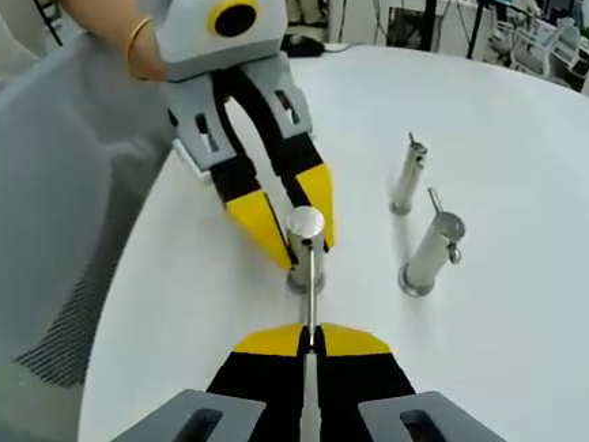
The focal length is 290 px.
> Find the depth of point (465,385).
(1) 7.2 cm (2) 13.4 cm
(2) 13.4 cm
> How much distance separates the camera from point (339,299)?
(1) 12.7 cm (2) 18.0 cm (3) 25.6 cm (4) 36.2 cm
(2) 18.0 cm
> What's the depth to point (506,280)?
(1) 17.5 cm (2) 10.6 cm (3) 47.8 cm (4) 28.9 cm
(1) 17.5 cm
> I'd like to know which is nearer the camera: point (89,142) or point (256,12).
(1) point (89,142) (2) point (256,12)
(2) point (256,12)
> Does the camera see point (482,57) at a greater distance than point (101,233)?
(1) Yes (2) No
(1) Yes
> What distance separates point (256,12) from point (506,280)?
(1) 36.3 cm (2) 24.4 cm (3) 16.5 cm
(2) 24.4 cm
